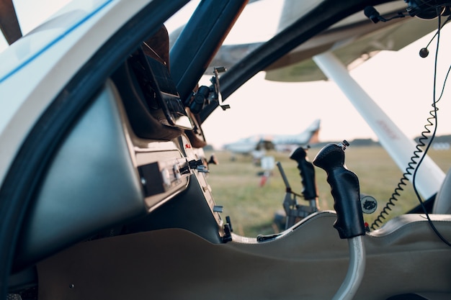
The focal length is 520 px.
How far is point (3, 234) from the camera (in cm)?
137.1
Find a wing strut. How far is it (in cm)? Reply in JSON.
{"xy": [382, 125], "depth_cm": 368.5}
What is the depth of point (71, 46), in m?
1.389
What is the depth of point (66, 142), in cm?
138.7
